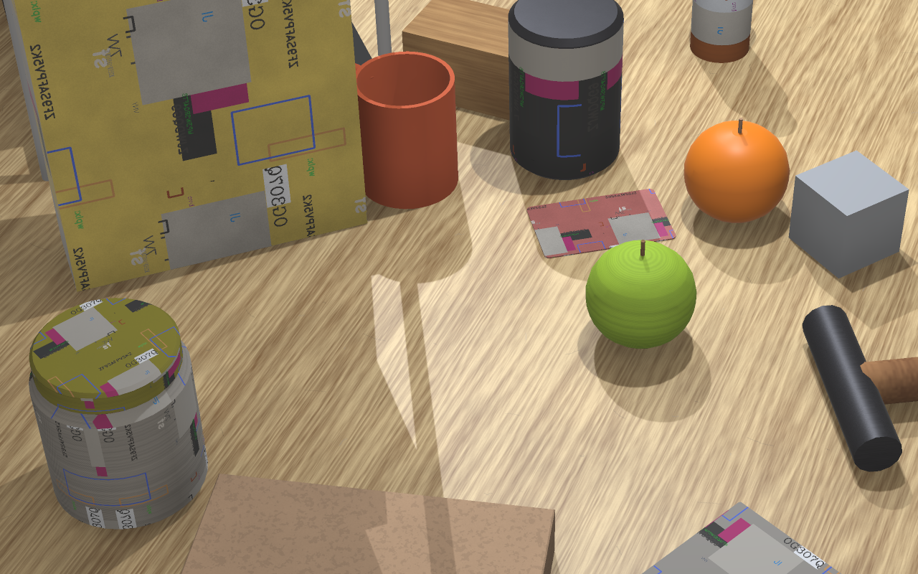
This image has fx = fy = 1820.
If I drew a straight line from the jar at pixel <117, 413> to the mug at pixel <407, 135>, how long would it be? Roughly is fine. Answer: Approximately 31 centimeters.
The block at pixel <848, 213> — depth? Roughly is fine. Answer: Estimated at 109 centimeters.
which is deeper the mug at pixel <407, 135> or the jar at pixel <117, 413> Answer: The mug is further.
Checking: how far is the can at pixel <565, 85> from my camera right now? Roughly is fine. Answer: Maybe 116 centimeters.
